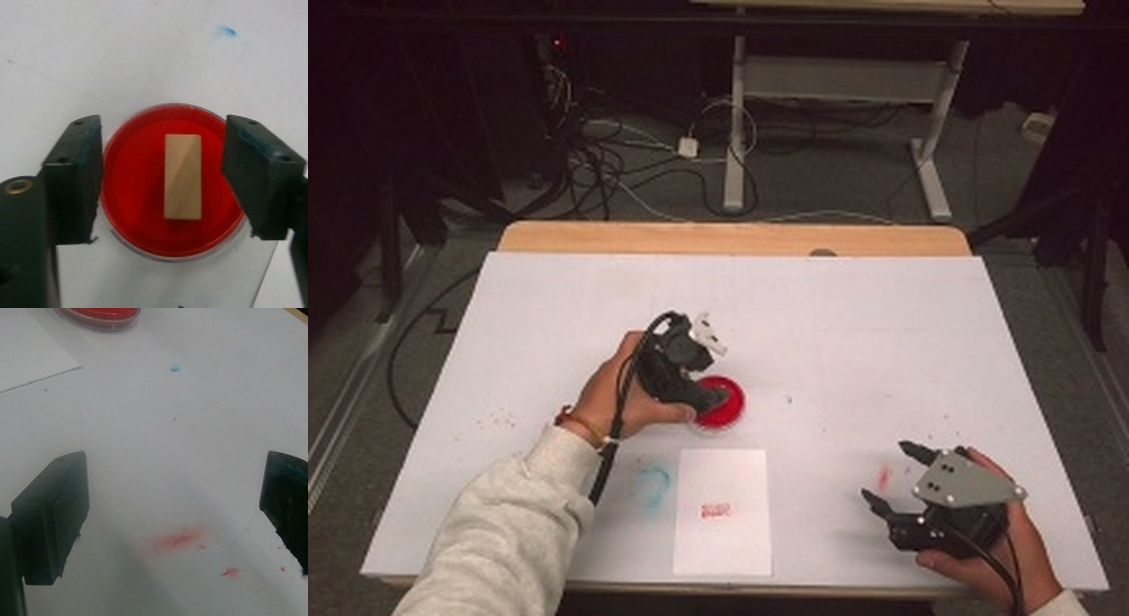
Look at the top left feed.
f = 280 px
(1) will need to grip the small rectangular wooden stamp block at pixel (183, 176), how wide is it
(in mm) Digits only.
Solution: 15
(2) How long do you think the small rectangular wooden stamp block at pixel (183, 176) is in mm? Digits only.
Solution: 35
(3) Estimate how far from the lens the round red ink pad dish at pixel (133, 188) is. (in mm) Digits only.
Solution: 141
